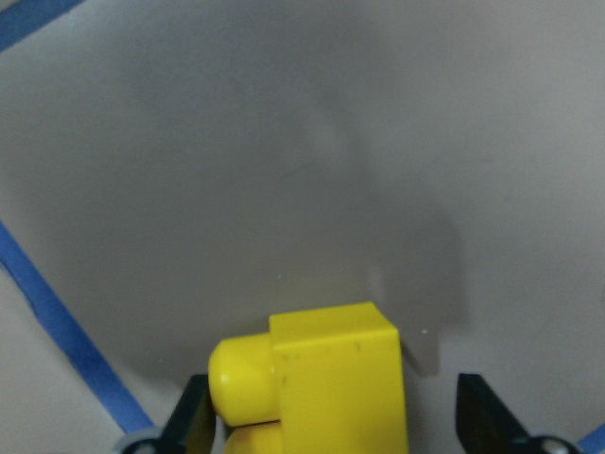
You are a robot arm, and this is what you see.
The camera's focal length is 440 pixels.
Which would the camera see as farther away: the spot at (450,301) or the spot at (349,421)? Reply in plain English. The spot at (450,301), by depth.
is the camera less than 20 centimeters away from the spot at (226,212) yes
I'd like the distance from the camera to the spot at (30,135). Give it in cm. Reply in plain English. Looks like 14.1 centimeters.
